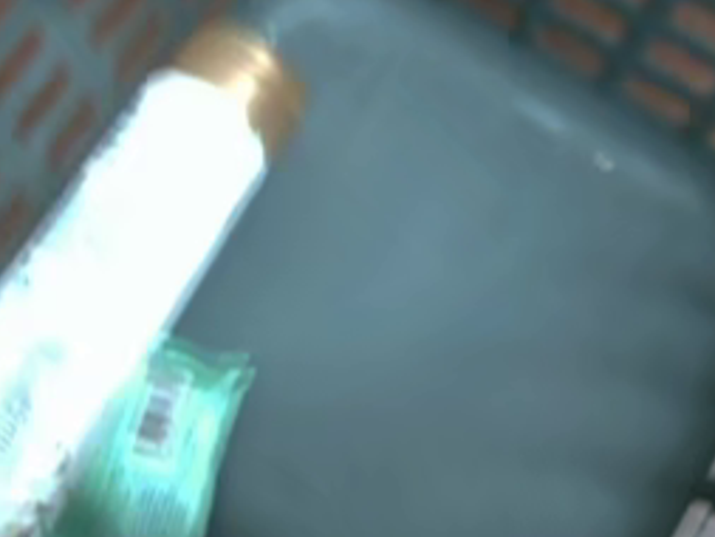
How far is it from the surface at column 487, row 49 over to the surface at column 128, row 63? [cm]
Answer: The estimated distance from the surface at column 128, row 63 to the surface at column 487, row 49 is 13.3 cm.
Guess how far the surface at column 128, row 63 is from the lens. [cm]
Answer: The distance from the camera to the surface at column 128, row 63 comes out to 29.4 cm.
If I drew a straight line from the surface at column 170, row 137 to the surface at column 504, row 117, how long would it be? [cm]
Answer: The distance of the surface at column 170, row 137 from the surface at column 504, row 117 is about 12.5 cm.
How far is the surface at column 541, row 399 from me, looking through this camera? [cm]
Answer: The surface at column 541, row 399 lies at roughly 32.7 cm from the camera.
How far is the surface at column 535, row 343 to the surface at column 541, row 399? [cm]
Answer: A straight line from the surface at column 535, row 343 to the surface at column 541, row 399 would be 2.0 cm long.
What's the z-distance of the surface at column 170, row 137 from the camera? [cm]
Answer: Looking through the camera, the surface at column 170, row 137 is about 30.4 cm away.
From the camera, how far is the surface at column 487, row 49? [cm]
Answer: The camera sees the surface at column 487, row 49 at a depth of 34.3 cm.
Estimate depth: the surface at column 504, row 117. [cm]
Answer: By my estimate, the surface at column 504, row 117 is 34.5 cm from the camera.
